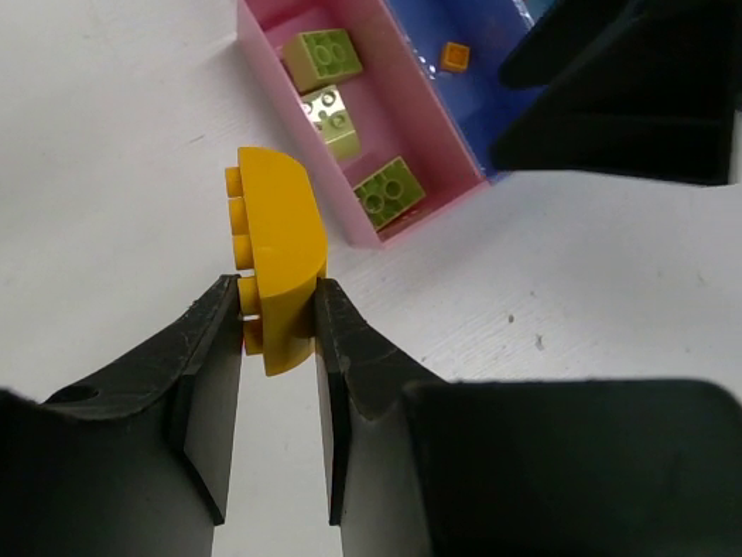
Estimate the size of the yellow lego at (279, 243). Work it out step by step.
Actual size ~ 6.4 cm
Opposite edges: (269, 150), (294, 366)
Apparent size = sqrt((294 - 269)**2 + (366 - 150)**2) = 217 px
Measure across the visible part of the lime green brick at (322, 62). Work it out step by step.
Actual size ~ 3.6 cm
Opposite edges: (310, 32), (331, 83)
Apparent size = sqrt((331 - 310)**2 + (83 - 32)**2) = 55 px
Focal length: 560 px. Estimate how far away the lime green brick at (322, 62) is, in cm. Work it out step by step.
Depth = focal length * actual size / apparent size = 560 * 3.6 / 55 = 36.7 cm
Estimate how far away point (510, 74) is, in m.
0.27
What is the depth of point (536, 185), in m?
0.40
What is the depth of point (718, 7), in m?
0.15
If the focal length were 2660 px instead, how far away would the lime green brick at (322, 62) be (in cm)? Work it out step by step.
Depth = focal length * actual size / apparent size = 2660 * 3.6 / 55 = 174.1 cm
